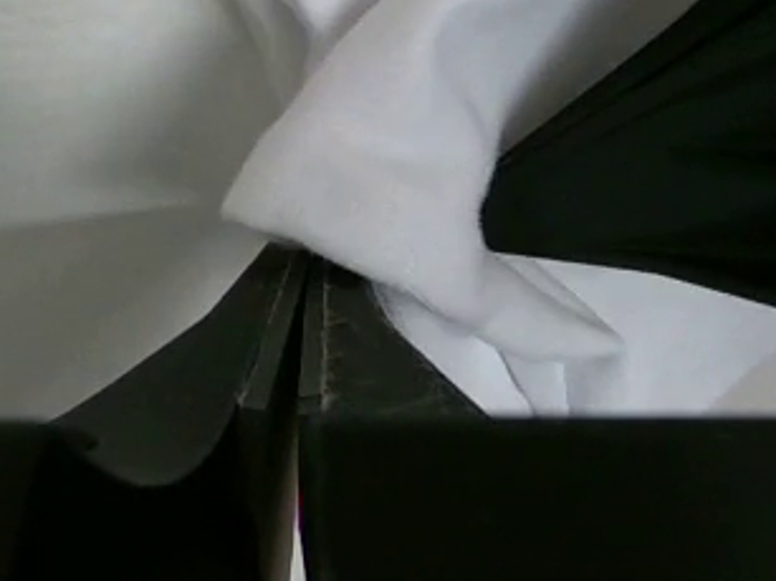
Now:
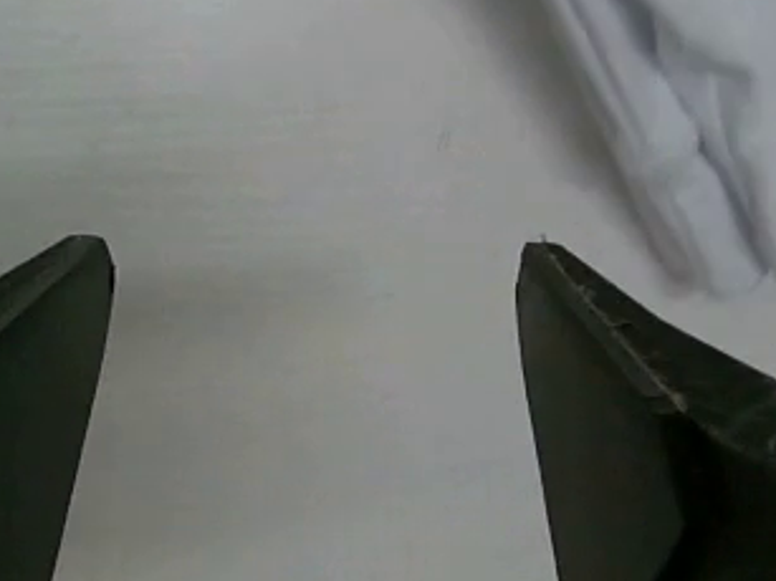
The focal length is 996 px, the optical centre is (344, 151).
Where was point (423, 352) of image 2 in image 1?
out of view
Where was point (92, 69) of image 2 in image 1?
out of view
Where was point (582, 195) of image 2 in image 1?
hidden
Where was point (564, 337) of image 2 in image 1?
on the gripper
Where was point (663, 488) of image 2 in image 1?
on the gripper
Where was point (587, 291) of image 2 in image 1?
on the gripper
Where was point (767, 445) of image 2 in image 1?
on the gripper
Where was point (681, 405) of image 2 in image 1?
on the gripper
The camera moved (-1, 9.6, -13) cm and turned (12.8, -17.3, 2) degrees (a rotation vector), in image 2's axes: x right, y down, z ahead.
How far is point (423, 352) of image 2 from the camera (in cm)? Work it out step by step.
In image 1: out of view, so can't triangulate
Depth ≈ 30.9 cm
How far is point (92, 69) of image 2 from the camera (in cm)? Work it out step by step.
In image 1: out of view, so can't triangulate
Depth ≈ 25.5 cm
